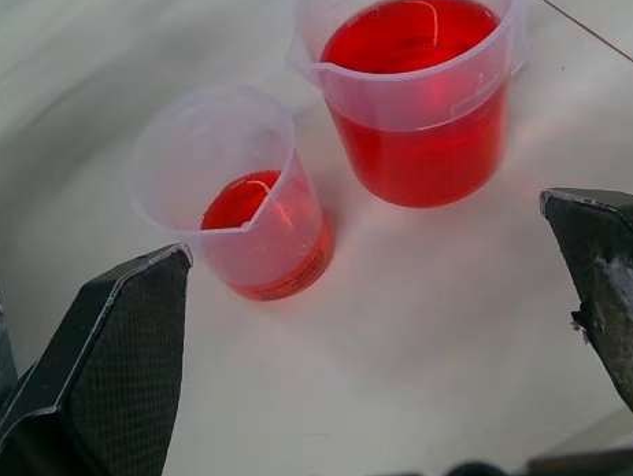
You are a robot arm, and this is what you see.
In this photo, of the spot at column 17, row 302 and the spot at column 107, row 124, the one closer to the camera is the spot at column 17, row 302.
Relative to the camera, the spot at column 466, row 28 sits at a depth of 24.6 cm.
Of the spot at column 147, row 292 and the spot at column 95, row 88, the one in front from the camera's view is the spot at column 147, row 292.
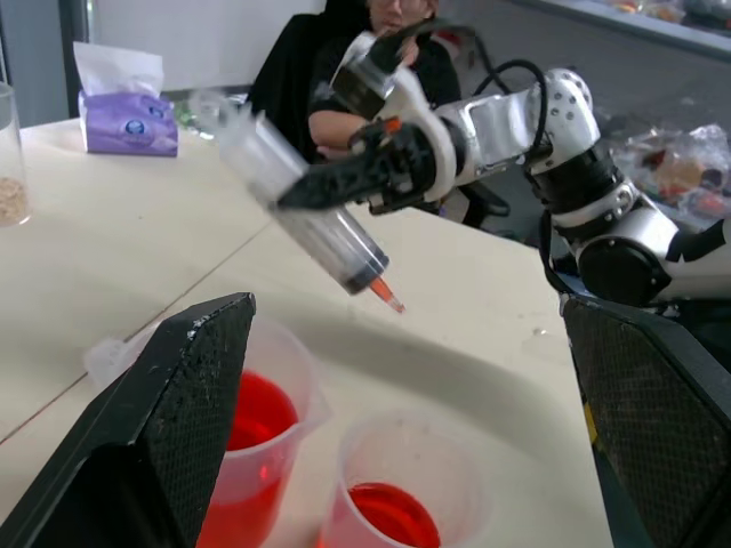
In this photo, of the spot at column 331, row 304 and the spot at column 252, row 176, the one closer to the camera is the spot at column 252, row 176.
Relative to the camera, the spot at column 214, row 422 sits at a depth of 7.7 cm.
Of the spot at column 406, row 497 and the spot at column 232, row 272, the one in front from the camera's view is the spot at column 406, row 497.
